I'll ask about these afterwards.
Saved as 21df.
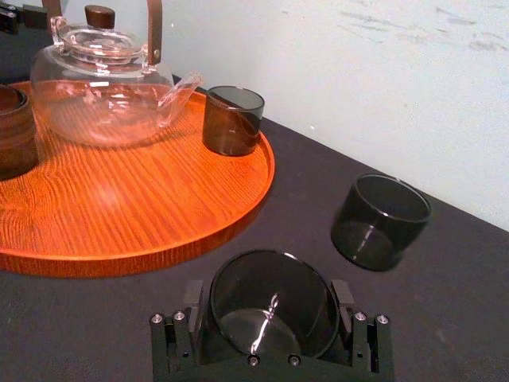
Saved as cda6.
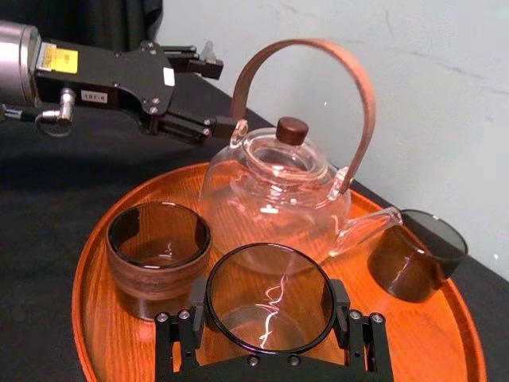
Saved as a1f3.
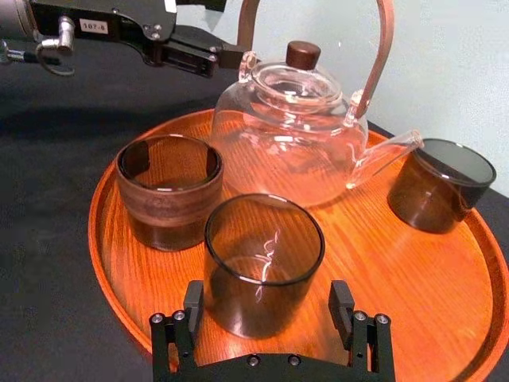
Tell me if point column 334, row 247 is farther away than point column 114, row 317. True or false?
True.
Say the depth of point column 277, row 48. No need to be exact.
57 centimetres.
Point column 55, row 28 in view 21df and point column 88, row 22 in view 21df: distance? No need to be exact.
5 centimetres.
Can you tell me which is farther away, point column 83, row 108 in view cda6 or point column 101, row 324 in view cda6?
Point column 83, row 108 in view cda6.
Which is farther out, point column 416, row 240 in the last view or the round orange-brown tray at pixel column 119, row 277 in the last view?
Point column 416, row 240 in the last view.
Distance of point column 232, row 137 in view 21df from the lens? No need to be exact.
35 centimetres.
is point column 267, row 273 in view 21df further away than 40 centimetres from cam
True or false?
False.
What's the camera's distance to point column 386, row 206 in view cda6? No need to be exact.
43 centimetres.
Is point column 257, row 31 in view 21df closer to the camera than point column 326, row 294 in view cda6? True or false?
False.
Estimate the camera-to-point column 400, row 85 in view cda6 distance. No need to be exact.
40 centimetres.
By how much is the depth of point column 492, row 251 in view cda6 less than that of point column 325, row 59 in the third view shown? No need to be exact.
13 centimetres.
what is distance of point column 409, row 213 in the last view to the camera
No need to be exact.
28 centimetres.
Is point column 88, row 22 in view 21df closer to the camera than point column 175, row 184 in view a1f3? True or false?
False.
